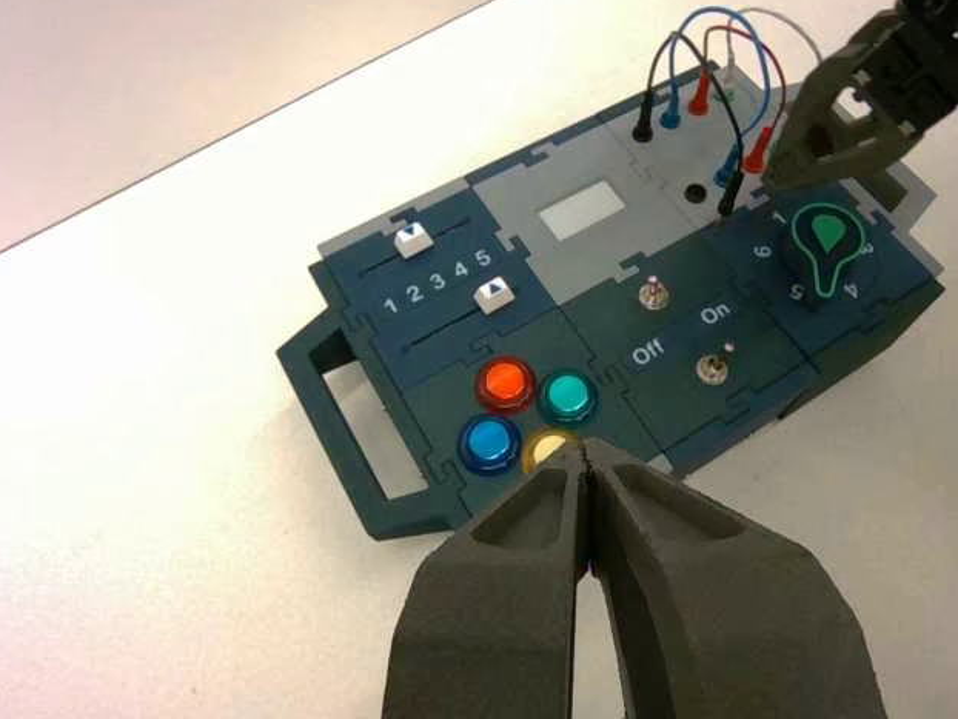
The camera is 0.407 meters above the table.
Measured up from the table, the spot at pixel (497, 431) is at 0.087 meters.
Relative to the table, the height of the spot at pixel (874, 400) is 0.000 meters.
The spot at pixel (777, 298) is 0.079 meters above the table.
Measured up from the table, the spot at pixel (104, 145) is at 0.039 meters.
